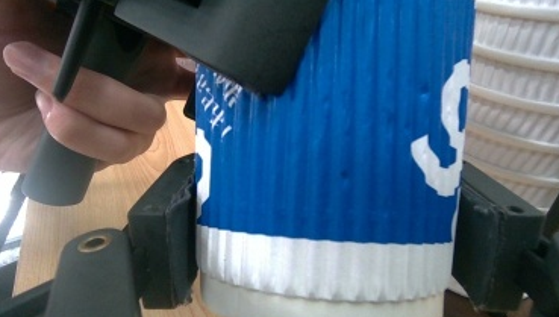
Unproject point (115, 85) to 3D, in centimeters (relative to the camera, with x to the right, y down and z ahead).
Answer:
(-7.0, -3.1, 14.2)

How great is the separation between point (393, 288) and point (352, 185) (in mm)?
22

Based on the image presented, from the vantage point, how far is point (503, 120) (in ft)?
0.399

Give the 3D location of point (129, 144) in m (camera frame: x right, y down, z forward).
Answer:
(-0.070, -0.006, 0.155)

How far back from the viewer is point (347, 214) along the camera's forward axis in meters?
0.060

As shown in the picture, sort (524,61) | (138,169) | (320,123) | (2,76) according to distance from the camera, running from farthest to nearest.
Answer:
(138,169)
(2,76)
(524,61)
(320,123)

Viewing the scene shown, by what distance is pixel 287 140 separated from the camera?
61 millimetres

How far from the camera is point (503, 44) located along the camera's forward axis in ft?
0.372

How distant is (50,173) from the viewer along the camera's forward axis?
0.153 meters

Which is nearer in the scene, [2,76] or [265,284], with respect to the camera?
[265,284]

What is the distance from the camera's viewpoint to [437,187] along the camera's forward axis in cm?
6.4

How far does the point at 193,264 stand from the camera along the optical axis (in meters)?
0.079

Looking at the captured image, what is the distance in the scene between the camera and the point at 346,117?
5.8 centimetres

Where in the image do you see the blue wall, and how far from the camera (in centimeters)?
(332, 147), 5.9 centimeters

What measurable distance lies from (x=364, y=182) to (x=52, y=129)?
134mm

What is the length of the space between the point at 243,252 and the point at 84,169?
5.04 inches

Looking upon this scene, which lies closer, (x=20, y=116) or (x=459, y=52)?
(x=459, y=52)

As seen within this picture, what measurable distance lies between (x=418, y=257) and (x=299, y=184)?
0.092 ft
